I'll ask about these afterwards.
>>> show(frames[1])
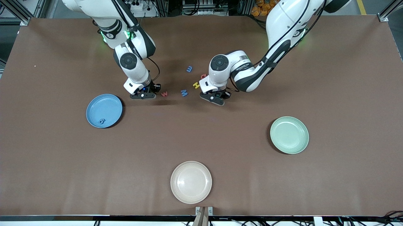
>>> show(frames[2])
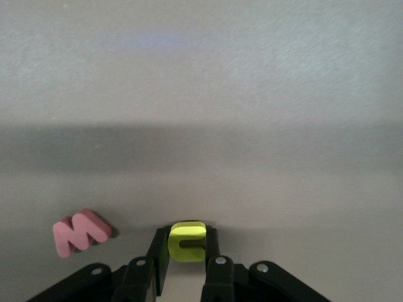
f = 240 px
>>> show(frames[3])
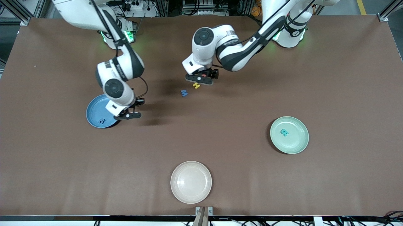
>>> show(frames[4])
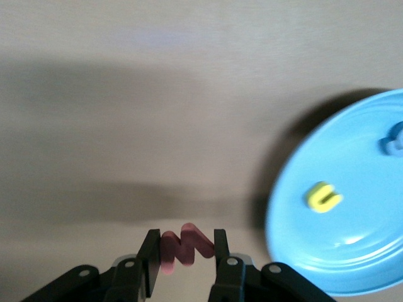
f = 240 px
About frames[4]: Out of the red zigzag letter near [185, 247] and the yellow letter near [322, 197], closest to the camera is the red zigzag letter.
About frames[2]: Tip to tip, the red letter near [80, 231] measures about 1.4 inches.
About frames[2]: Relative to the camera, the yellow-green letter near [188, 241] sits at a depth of 5.8 inches.
